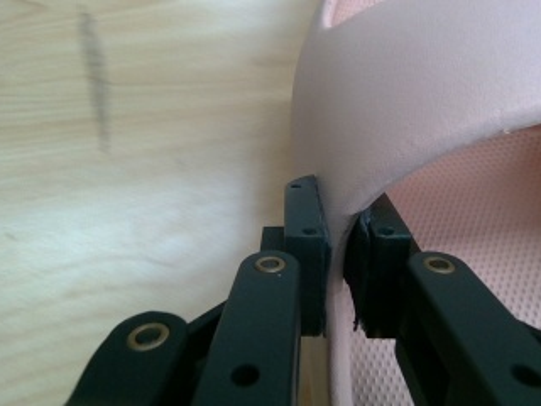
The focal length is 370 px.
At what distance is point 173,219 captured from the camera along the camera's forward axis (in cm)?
18.8

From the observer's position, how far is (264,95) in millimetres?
219

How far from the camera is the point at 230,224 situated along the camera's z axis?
19.2 centimetres

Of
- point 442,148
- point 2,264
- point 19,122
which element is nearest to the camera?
point 442,148

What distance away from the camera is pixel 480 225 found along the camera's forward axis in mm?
187

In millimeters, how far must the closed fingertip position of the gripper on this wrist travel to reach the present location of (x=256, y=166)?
99

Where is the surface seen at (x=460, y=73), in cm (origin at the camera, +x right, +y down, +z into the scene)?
(4.0, -2.7, 7.5)

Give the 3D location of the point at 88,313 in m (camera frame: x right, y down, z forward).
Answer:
(-0.081, 0.049, 0.169)

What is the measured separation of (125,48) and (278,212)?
0.418ft

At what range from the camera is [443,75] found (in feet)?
0.252

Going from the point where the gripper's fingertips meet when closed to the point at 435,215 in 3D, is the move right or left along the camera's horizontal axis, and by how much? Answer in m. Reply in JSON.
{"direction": "right", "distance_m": 0.072}

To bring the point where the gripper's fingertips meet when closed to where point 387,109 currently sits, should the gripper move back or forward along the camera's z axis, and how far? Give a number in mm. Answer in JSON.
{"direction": "back", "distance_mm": 28}

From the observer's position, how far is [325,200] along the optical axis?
0.093 metres

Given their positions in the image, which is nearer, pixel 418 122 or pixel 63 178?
pixel 418 122

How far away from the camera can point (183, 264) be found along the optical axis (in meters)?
0.182

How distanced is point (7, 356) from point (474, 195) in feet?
0.762

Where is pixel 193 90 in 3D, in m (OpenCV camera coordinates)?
(-0.043, -0.064, 0.212)

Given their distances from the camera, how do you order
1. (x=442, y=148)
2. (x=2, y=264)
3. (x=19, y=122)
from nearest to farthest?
(x=442, y=148) < (x=2, y=264) < (x=19, y=122)

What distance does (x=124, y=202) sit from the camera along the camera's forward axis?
0.186 meters

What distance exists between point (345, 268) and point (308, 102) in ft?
0.186

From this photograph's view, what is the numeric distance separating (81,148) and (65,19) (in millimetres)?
81

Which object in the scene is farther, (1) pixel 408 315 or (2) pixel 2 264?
(2) pixel 2 264

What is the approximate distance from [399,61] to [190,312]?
0.463 ft

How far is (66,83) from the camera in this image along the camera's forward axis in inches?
7.89

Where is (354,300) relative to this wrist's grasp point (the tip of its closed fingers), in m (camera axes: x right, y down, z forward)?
(0.003, 0.021, -0.024)

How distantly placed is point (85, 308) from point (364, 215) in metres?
0.140

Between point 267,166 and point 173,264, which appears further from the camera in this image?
point 267,166
